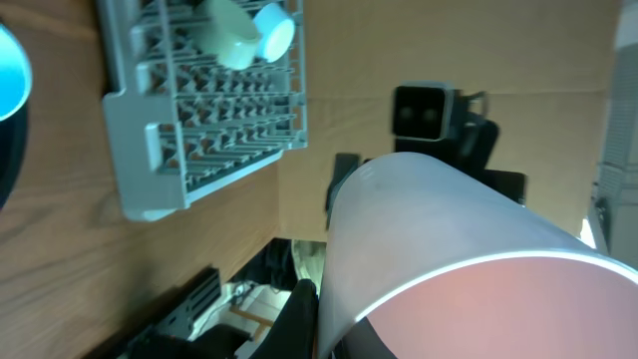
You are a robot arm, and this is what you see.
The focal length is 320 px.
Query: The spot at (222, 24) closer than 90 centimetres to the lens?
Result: Yep.
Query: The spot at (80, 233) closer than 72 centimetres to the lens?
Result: Yep.
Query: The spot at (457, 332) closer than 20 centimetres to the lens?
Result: Yep.
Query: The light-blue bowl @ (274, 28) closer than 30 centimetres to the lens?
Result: Nope.
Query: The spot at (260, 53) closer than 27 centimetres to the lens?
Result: Nope.
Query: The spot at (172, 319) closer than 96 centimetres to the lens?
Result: Yep.
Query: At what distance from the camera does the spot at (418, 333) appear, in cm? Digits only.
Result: 11.1
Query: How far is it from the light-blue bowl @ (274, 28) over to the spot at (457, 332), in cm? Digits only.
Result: 63.1
